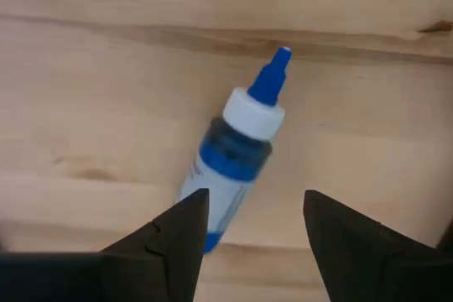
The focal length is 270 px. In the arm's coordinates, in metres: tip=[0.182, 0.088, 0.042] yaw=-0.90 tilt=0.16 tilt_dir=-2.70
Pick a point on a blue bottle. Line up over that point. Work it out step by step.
Blue bottle: at (237, 155)
Going straight down, the gripper lands at: (260, 162)
Offset right in the image ≈ -0.011 m
Offset up in the image ≈ 0.005 m
Image right, in the arm's axes = (cos(yaw), sin(yaw)) = (cos(-0.90), sin(-0.90)) = (0.622, -0.783)
Image up, in the arm's axes = (-sin(yaw), cos(yaw)) = (0.783, 0.622)
Move = offset right · image right + offset up · image up = -0.011 · (0.622, -0.783) + 0.005 · (0.783, 0.622) = (-0.003, 0.012) m
Goal = tip + move = (0.182, 0.088) + (-0.003, 0.012) = (0.179, 0.100) m
Distance to move = √((-0.003)² + 0.012²) = 0.012 m
Already lined up (within 0.02 m)? 0.012 < 0.02, so yes
